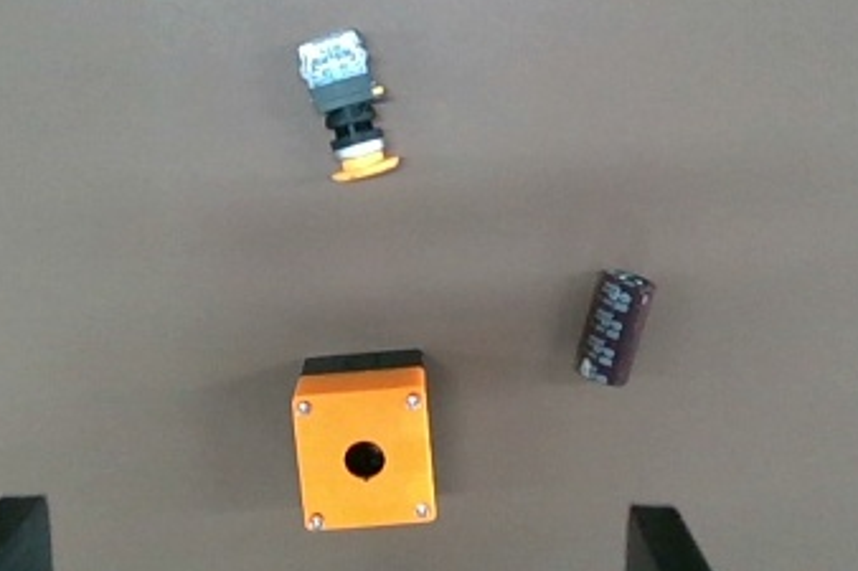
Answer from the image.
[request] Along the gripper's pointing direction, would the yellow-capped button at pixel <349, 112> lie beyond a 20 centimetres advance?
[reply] Yep
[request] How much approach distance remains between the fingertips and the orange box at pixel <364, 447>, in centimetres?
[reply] About 37.1 centimetres along the axis.
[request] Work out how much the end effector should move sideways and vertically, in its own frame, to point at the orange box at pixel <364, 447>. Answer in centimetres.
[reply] The gripper should go 1.3 centimetres to the left and 13.8 centimetres down.
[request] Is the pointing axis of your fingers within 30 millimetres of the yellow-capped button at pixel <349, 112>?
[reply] Nope
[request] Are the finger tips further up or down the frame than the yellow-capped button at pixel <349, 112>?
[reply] The finger tips are further down in the frame.
